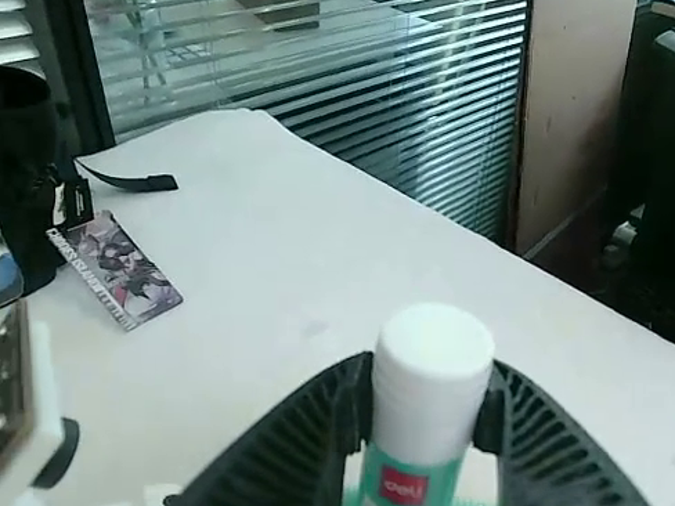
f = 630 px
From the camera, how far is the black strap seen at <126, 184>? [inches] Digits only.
21.1
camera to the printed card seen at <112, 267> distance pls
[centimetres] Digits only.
42.1
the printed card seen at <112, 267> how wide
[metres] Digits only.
0.043
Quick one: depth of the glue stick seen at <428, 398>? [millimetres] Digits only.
121
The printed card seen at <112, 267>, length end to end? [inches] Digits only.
3.0
